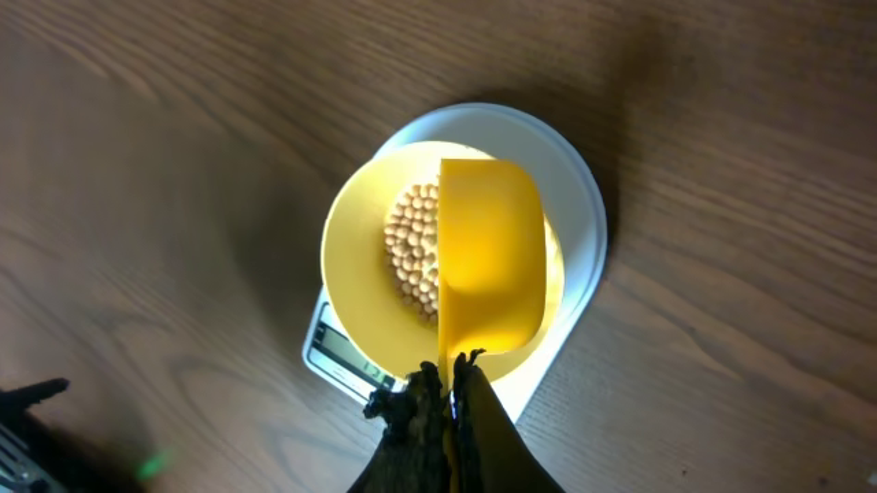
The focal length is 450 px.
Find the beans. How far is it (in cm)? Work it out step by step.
Location: (410, 249)
Endpoints: (411, 185), (411, 297)
Span in pixels = 297 - 185 = 112 px
Real span ~ 6.5 cm
Distance = focal length * real span / span in pixels = 450 * 6.5 / 112 = 26.1 cm
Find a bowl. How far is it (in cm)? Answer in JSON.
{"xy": [348, 260], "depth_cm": 23.5}
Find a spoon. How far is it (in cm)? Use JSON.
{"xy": [488, 260], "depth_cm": 10.5}
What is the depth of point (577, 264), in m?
0.228
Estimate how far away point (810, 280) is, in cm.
22.8
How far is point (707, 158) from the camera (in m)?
0.235
